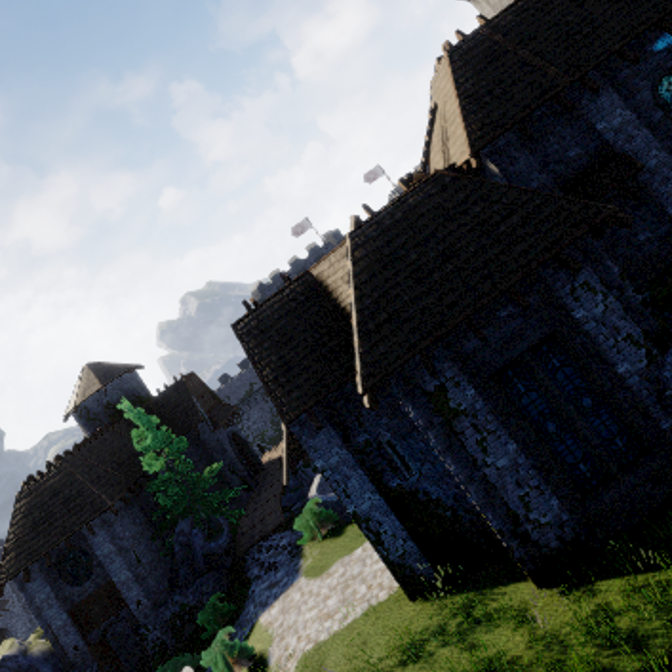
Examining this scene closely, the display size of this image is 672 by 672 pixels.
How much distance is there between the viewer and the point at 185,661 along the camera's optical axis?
28.4 m

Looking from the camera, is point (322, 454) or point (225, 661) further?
point (225, 661)

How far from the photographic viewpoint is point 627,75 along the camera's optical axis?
1762 cm

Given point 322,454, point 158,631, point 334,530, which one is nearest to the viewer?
point 322,454

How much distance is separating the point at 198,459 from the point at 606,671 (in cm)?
3332

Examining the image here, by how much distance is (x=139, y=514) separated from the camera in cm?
3344

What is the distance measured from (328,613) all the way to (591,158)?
52.7 ft

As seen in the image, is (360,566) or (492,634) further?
(360,566)

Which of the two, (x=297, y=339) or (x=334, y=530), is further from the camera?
(x=334, y=530)

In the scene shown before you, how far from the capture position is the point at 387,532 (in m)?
18.4

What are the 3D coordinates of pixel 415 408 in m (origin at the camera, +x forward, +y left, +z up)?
(15.30, -1.77, -1.57)

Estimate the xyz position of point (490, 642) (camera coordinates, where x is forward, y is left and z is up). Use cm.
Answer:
(1531, -319, -649)

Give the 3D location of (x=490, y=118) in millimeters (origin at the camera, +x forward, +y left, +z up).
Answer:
(17432, -4371, 6315)

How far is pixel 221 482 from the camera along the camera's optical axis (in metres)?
42.9

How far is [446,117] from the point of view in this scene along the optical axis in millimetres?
19777

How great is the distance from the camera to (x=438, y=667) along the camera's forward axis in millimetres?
15678

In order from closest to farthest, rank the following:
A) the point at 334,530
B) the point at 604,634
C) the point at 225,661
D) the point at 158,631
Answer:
1. the point at 604,634
2. the point at 225,661
3. the point at 334,530
4. the point at 158,631

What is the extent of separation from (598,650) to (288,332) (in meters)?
10.2

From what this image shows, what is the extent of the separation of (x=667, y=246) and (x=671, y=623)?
9.77m

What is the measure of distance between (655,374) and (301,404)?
28.4ft

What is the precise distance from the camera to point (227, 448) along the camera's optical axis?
43.2m

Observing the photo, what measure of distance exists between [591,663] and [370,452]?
725 cm

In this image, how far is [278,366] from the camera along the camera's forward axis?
18536 millimetres
